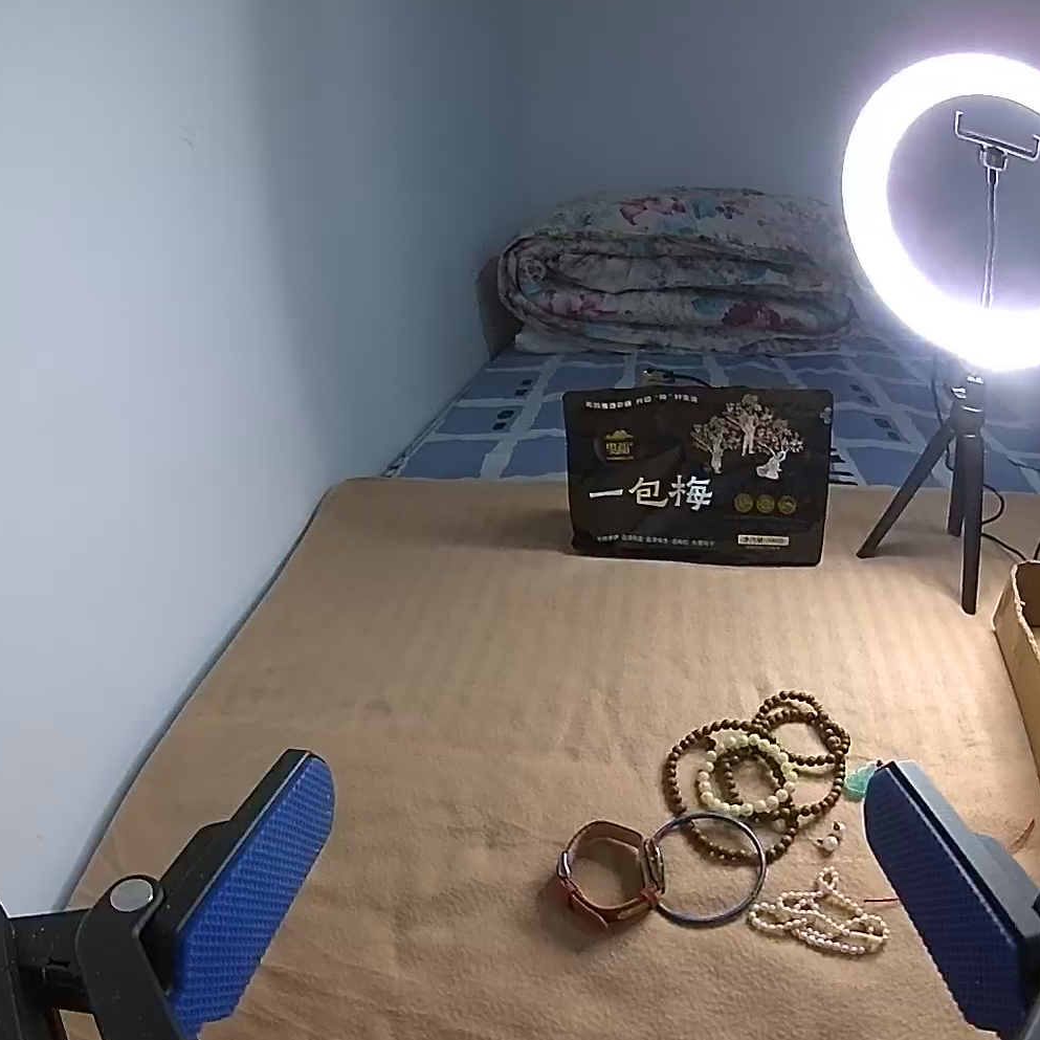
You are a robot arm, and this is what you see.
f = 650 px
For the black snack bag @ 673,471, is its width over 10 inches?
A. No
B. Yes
A
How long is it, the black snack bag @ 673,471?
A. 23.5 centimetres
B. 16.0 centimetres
A
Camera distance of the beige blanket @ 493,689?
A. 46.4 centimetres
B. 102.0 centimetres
A
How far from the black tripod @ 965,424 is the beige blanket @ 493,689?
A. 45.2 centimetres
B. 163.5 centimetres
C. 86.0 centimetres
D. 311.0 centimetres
A
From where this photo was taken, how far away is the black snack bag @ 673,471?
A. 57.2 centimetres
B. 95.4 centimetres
A
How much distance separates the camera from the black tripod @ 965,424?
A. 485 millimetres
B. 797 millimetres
A
